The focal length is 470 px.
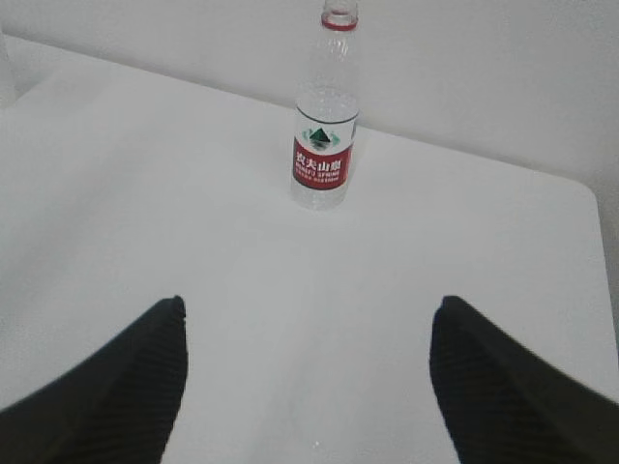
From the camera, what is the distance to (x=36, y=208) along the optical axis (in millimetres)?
500

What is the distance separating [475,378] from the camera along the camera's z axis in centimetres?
9.6

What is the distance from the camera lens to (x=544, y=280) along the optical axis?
48.9cm

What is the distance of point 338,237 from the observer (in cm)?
50.7

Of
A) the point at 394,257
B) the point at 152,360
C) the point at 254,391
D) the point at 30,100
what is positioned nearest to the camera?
the point at 152,360

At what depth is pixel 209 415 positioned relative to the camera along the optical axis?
1.215 ft

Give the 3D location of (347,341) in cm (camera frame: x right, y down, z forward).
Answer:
(3.2, 11.3, 42.3)

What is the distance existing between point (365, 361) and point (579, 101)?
1.289ft

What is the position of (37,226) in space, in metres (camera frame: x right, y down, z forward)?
(-0.277, 0.013, 0.483)

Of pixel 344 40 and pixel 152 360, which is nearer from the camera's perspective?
pixel 152 360

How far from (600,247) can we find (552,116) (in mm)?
163

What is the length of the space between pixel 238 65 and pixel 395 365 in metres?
0.46

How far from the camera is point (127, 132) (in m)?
0.60

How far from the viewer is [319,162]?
0.48 m

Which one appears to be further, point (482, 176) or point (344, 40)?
point (482, 176)

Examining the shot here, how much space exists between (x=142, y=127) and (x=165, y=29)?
16.3 centimetres

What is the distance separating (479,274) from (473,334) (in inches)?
16.33

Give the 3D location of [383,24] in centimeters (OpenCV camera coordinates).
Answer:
(8.5, -22.5, 56.4)

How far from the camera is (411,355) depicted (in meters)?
0.42

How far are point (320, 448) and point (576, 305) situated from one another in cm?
28.9

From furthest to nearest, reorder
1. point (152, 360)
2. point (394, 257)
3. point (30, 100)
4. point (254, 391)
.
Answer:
point (30, 100)
point (394, 257)
point (254, 391)
point (152, 360)

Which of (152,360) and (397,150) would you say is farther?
(397,150)

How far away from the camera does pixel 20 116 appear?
60.0 cm
